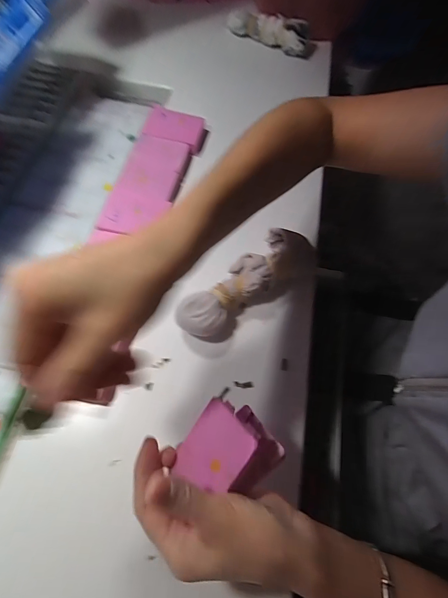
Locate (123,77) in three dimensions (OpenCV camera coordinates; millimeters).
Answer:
(-162, -357, 507)

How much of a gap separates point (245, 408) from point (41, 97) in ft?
1.742

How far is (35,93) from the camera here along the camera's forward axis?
1.544 ft

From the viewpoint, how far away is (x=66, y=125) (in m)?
0.440

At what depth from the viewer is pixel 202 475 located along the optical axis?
207 mm

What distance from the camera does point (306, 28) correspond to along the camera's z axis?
0.514 metres

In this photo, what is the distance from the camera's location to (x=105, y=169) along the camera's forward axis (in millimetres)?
411

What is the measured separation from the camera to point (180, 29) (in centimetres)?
57.8

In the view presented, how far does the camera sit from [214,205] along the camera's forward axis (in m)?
0.186

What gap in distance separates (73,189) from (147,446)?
12.86 inches

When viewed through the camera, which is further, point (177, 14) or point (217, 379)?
point (177, 14)

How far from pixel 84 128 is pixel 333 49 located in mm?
477

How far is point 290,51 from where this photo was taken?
53.2cm

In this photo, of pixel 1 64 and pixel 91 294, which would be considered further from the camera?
pixel 1 64

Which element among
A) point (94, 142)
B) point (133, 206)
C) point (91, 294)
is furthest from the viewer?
point (94, 142)

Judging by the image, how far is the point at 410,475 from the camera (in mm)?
351

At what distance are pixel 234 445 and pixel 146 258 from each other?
5.10 inches

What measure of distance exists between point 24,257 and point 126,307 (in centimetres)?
26.0

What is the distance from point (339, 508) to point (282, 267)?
1.061ft

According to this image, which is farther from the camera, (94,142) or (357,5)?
(357,5)

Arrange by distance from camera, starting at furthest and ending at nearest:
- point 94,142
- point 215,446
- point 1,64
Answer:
point 94,142 → point 1,64 → point 215,446

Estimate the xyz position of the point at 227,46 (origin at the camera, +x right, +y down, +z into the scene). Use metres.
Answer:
(0.006, -0.458, 0.572)

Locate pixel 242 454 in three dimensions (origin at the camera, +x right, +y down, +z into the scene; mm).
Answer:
(12, 96, 195)
